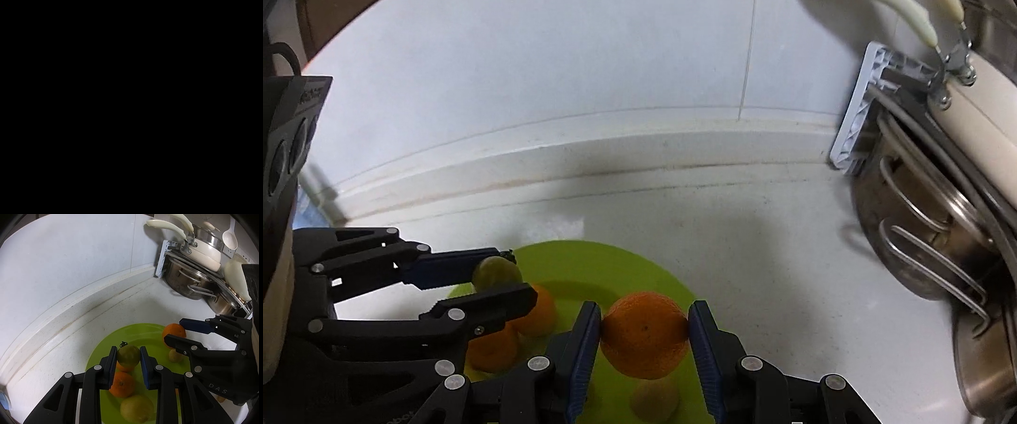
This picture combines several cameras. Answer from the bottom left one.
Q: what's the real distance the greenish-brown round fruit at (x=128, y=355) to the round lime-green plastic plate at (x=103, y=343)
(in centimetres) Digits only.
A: 8.4
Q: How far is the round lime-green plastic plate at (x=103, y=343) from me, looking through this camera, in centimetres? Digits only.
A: 17.2
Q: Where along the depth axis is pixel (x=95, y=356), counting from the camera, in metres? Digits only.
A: 0.158
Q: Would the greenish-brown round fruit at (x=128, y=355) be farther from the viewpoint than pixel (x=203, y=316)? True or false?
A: false
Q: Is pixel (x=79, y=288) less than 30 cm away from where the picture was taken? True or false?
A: true
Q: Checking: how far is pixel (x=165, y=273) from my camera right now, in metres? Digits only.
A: 0.344
